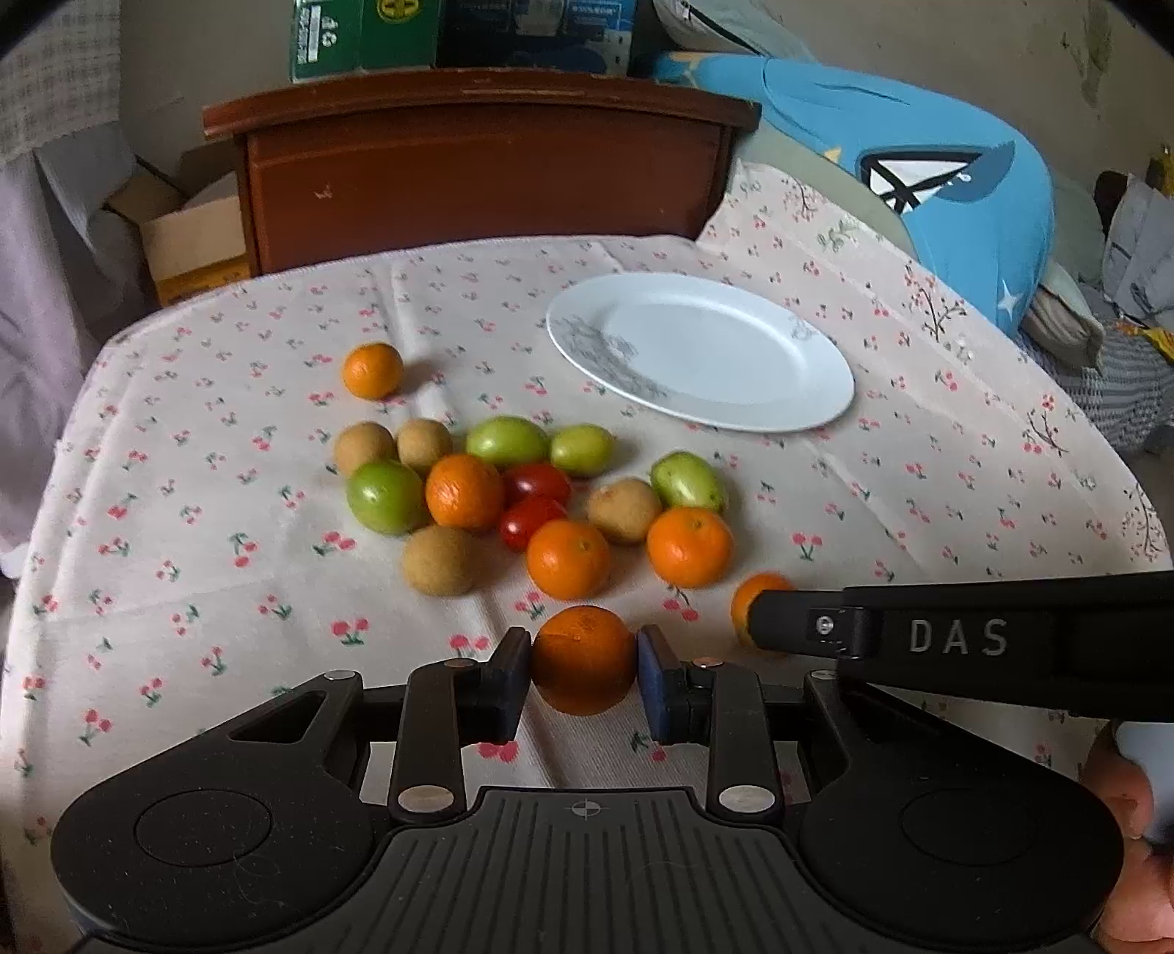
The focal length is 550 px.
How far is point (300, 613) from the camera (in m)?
0.182
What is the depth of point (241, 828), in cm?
4.7
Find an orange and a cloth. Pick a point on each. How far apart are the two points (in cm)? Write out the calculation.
Orange: at (585, 650), depth ~ 14.0 cm
Cloth: at (202, 568), depth ~ 18.7 cm
Offset in the image plane ~ 16.1 cm
Depth offset = 18.7 - 14.0 = 4.7 cm
Distance = sqrt(offset in the image plane**2 + depth offset**2) = sqrt(16.1**2 + 4.7**2) = 16.8 cm
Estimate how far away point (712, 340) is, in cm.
35.9
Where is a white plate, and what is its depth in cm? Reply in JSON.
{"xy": [695, 349], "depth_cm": 34.6}
